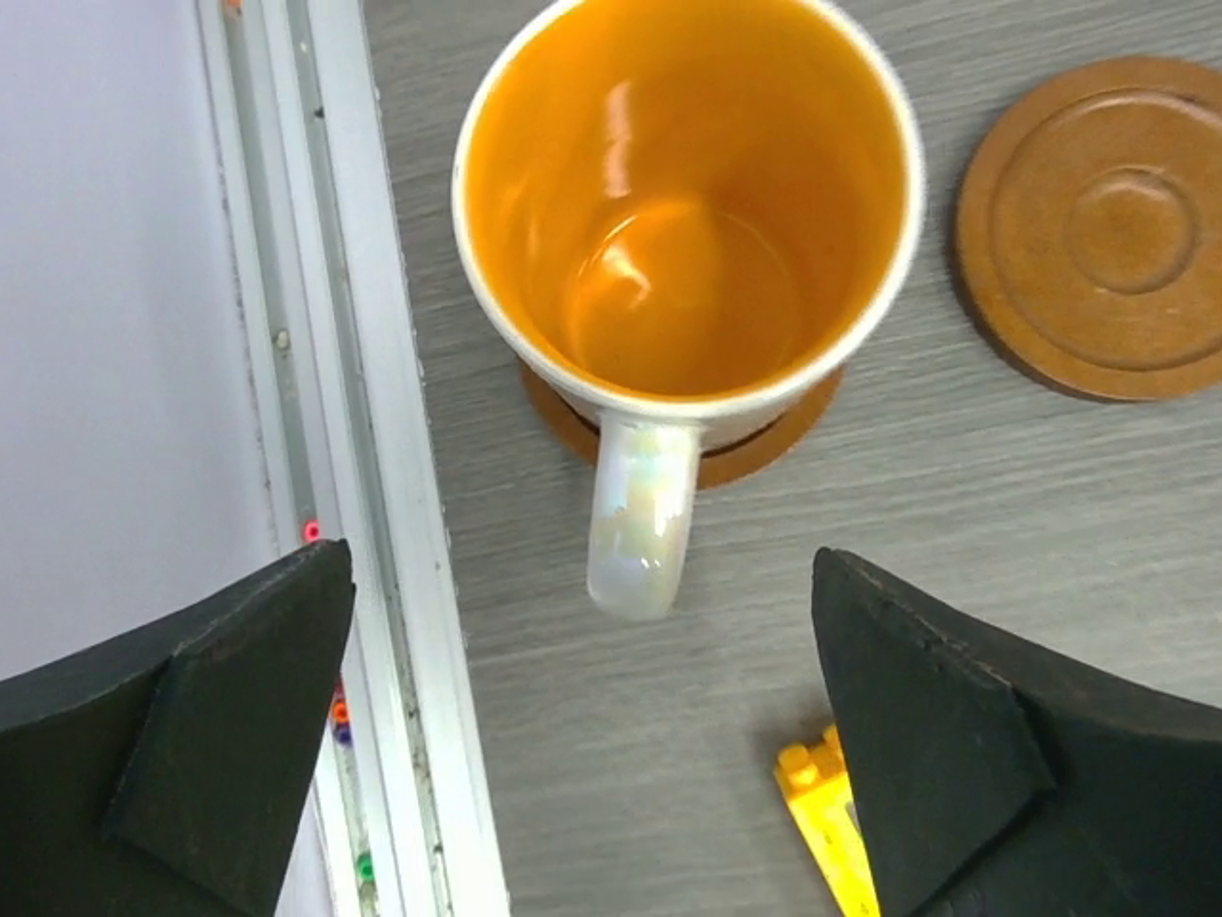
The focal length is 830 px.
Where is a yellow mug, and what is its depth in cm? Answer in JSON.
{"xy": [657, 325], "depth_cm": 27.3}
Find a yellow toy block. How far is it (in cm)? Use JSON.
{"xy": [810, 772], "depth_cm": 24.1}
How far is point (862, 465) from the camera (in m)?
0.27
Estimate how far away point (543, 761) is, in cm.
27.7
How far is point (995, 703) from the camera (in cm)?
8.3
